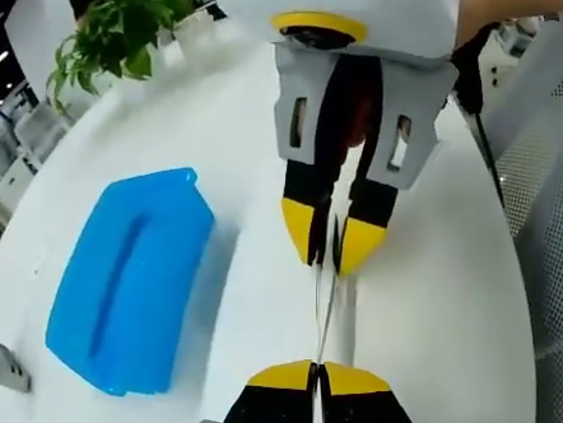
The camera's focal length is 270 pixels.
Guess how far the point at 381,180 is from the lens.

Around 11.7 centimetres.

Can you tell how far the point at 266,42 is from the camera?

Around 55.5 centimetres.

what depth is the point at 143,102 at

Around 53.4 centimetres.

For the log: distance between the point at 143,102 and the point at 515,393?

Around 74.0 centimetres.

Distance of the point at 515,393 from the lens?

Around 8.3 centimetres.

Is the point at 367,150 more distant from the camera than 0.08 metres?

Yes.

